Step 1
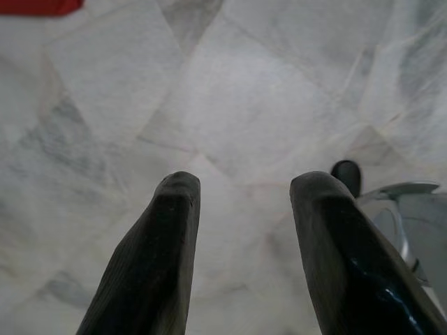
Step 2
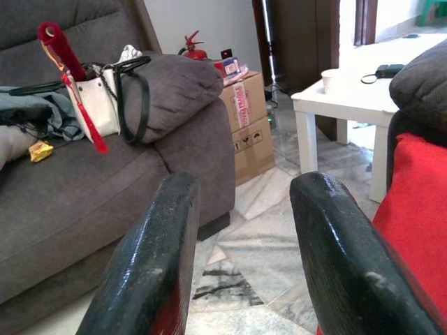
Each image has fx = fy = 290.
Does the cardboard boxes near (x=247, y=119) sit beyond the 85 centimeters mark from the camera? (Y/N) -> Y
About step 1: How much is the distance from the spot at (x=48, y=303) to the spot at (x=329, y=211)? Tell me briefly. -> Best guess: 99.4 centimeters.
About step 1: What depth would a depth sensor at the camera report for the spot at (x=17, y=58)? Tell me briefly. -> Roughly 70.4 centimeters from the viewpoint.
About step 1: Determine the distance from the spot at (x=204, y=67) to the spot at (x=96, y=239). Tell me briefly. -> Best guess: 50.3 centimeters.
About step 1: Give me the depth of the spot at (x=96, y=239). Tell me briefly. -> About 72.0 centimeters.
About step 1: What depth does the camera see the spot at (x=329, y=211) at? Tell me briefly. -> Roughly 7.0 centimeters from the viewpoint.
